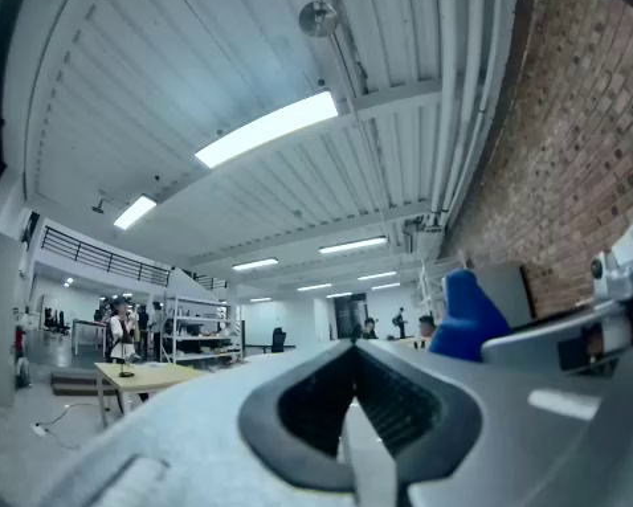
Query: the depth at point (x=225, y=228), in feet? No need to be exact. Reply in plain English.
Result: Point (x=225, y=228) sits about 11 feet away.
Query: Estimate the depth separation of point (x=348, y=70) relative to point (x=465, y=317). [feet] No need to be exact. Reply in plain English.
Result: by 3 feet
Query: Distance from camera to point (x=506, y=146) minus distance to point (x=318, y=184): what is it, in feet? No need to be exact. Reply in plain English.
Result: That's about -5 feet.
